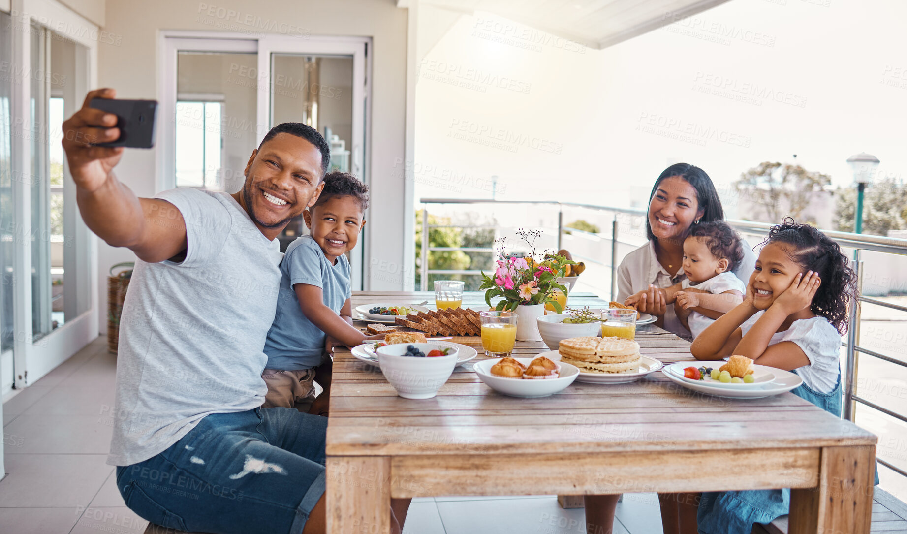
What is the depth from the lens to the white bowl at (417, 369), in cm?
118.7
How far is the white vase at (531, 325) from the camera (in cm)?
177.6
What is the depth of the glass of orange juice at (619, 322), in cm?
159.5
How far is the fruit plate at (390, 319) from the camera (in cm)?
210.2
